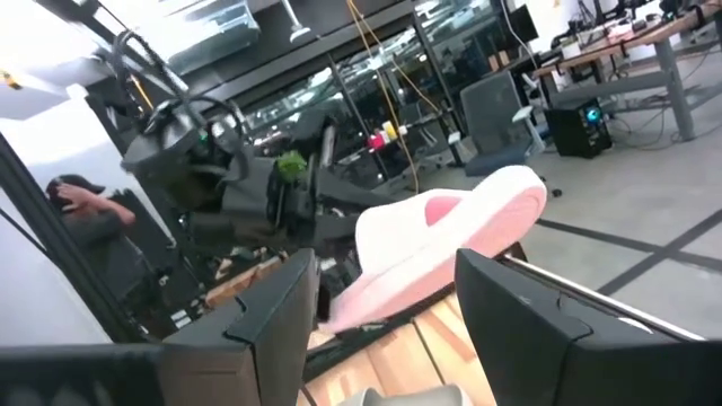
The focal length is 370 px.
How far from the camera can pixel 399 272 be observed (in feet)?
0.796

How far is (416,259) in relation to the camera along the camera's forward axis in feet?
0.769

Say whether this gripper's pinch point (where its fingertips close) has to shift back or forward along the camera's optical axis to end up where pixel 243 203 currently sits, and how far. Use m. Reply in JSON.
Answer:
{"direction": "forward", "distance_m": 0.153}

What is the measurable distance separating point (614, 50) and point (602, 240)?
68.00 inches

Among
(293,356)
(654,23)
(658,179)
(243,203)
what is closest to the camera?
(293,356)

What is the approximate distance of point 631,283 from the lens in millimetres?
1794

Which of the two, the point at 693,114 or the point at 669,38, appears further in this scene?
the point at 693,114

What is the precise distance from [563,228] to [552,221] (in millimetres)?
144

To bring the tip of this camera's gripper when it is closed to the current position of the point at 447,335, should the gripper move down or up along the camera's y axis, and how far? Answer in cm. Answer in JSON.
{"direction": "down", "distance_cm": 24.0}

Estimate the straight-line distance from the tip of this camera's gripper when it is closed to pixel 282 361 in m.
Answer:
0.048

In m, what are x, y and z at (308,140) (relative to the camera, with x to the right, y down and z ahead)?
(-0.044, -0.050, 0.311)

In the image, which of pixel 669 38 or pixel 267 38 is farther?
pixel 267 38

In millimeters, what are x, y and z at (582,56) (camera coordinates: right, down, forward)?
(1969, -1270, 3233)

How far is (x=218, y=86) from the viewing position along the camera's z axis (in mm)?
4929

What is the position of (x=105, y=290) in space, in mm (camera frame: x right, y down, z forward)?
(-465, 164, 665)

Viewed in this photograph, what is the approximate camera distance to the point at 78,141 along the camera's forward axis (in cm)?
206.8

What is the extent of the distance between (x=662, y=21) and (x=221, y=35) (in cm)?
423.5

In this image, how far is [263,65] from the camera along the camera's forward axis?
487.7 centimetres

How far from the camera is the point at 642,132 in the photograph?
10.873ft

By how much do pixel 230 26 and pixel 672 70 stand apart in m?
4.146

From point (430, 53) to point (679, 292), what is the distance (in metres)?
3.962

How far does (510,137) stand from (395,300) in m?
3.183

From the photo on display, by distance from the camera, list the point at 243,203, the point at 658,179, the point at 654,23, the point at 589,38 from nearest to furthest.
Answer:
the point at 243,203 → the point at 658,179 → the point at 654,23 → the point at 589,38

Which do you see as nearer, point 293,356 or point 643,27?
point 293,356

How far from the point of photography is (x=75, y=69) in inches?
137.04

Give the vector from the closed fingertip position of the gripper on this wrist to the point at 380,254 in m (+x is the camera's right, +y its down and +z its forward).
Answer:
(0.004, 0.019, 0.151)

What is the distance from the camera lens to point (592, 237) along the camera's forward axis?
7.495 ft
